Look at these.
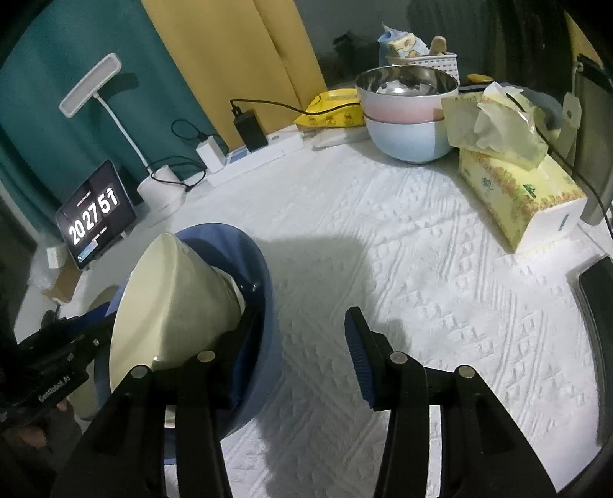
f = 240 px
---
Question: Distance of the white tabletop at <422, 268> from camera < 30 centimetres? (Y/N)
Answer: Y

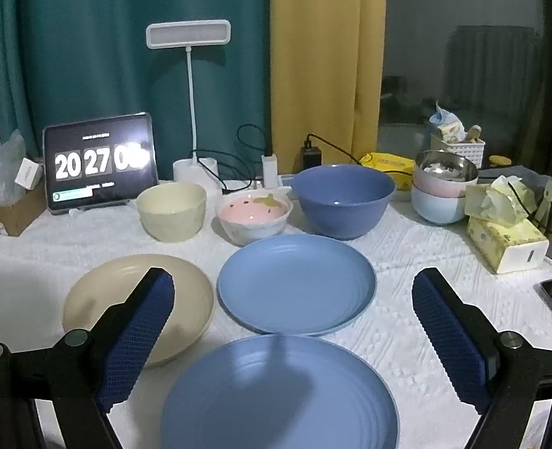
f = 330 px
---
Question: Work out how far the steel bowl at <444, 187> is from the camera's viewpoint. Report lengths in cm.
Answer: 46.6 centimetres

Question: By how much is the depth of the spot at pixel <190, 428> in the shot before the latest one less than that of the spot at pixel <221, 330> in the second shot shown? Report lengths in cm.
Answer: 31.7 centimetres

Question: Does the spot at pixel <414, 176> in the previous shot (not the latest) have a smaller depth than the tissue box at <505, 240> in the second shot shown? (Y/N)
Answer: Y

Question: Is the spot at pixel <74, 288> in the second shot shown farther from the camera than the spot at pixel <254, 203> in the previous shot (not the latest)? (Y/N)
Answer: Y

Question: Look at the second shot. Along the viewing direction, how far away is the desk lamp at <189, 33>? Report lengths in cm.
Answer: 49.8 centimetres

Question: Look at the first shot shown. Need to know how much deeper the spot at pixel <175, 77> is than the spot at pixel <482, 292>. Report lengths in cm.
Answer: 18.4 centimetres

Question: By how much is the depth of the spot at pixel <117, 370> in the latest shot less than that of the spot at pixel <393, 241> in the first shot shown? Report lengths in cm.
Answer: 12.3 centimetres

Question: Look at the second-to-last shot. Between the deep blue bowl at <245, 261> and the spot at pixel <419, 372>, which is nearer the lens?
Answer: The spot at pixel <419, 372>

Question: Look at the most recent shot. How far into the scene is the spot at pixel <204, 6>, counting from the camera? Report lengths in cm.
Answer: 53.0 centimetres

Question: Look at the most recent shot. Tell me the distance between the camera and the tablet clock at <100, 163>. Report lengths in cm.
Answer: 59.8 centimetres

